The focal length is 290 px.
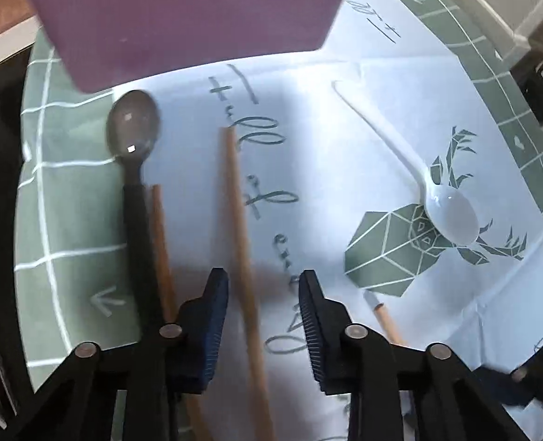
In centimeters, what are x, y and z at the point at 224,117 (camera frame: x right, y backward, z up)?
(-2.6, -15.1, 5.7)

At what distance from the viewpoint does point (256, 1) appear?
0.121 metres

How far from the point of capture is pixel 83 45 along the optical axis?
10.6 cm

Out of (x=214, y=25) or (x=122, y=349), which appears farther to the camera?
(x=214, y=25)

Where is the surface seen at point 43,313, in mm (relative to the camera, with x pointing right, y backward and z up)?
(-102, -94, -45)

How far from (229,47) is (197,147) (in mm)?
68

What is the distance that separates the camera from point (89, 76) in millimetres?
128

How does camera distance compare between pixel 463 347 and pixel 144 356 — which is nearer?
pixel 144 356

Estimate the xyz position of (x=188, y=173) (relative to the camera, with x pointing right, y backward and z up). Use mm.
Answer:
(-42, -139, 23)

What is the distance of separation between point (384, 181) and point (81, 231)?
0.164 meters

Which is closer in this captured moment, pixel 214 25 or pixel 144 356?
pixel 144 356

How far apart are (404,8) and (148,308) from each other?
0.353m

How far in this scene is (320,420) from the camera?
0.114 meters

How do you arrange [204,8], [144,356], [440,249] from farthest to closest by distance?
[440,249] > [204,8] > [144,356]

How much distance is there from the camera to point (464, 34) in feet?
0.691

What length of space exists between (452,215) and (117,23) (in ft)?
0.722

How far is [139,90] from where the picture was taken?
14.4cm

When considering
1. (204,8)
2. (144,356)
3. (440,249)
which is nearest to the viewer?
(144,356)

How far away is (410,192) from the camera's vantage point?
15.8cm

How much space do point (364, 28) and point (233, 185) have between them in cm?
18.5

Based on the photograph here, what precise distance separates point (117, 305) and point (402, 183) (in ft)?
0.548

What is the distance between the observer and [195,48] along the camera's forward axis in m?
0.142

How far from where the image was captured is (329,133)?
0.159m
